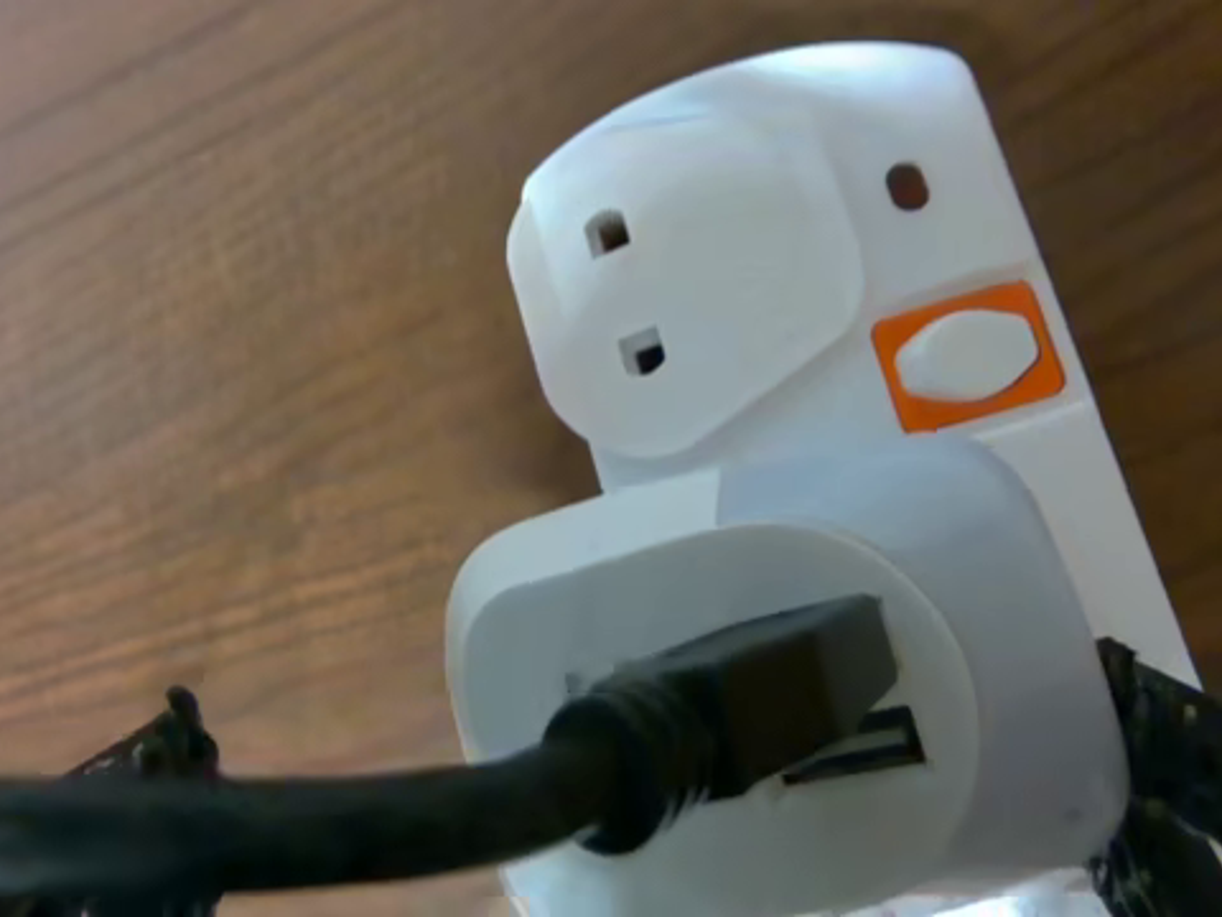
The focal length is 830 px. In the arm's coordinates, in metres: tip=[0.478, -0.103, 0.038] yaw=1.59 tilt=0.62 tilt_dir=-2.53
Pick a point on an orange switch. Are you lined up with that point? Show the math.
Orange switch: at (968, 357)
Spot straight below the gripper: (709, 682)
Gap right in the image ≈ 0.040 m
Gap up in the image ≈ 0.047 m
Image right, in the arm's axes = (cos(yaw), sin(yaw)) = (cos(1.59), sin(1.59)) = (-0.019, 1.000)
Image up, in the arm's axes = (-sin(yaw), cos(yaw)) = (-1.000, -0.019)
Move = gap right × image right + gap up × image up = 0.040 × (-0.019, 1.000) + 0.047 × (-1.000, -0.019) = (-0.048, 0.039) m
New position = tip + move = (0.478, -0.103) + (-0.048, 0.039) = (0.430, -0.064) m
Distance to move = √((-0.048)² + 0.039²) = 0.062 m
Lined up (within 0.02 m)? 0.062 ≥ 0.02, so no
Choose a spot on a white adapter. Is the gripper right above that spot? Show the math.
White adapter: at (739, 587)
Spot straight below the gripper: (709, 682)
Gap right in the image ≈ 0.018 m
Gap up in the image ≈ 0.021 m
Image right, in the arm's axes = (cos(yaw), sin(yaw)) = (cos(1.59), sin(1.59)) = (-0.019, 1.000)
Image up, in the arm's axes = (-sin(yaw), cos(yaw)) = (-1.000, -0.019)
Move = gap right × image right + gap up × image up = 0.018 × (-0.019, 1.000) + 0.021 × (-1.000, -0.019) = (-0.021, 0.018) m
New position = tip + move = (0.478, -0.103) + (-0.021, 0.018) = (0.457, -0.085) m
Distance to move = √((-0.021)² + 0.018²) = 0.028 m
Lined up (within 0.02 m)? 0.028 ≥ 0.02, so no
